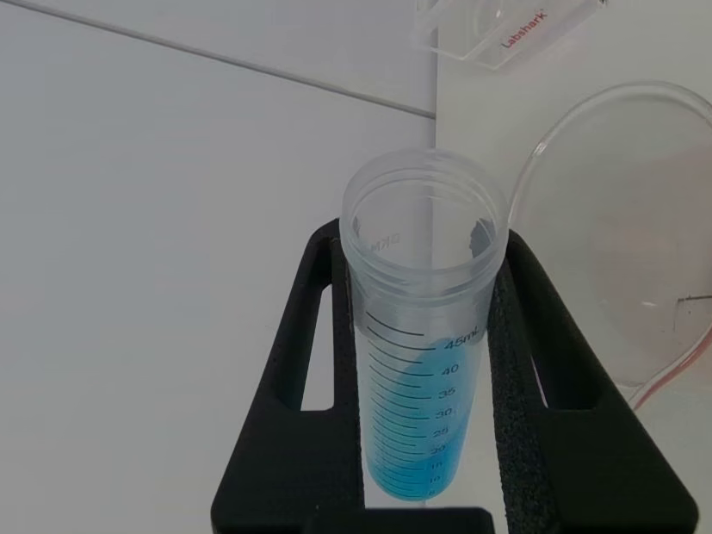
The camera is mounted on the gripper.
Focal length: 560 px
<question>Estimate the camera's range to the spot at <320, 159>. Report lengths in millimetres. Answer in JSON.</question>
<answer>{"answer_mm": 404}</answer>
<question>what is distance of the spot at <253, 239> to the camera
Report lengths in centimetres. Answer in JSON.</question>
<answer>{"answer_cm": 37}</answer>
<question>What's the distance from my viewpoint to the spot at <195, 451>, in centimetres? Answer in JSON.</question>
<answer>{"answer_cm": 34}</answer>
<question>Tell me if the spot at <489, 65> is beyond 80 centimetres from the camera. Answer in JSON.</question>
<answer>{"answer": false}</answer>
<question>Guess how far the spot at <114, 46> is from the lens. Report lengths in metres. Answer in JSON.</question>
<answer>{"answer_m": 0.36}</answer>
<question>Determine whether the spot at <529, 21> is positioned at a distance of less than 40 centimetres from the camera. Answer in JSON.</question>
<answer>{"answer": true}</answer>
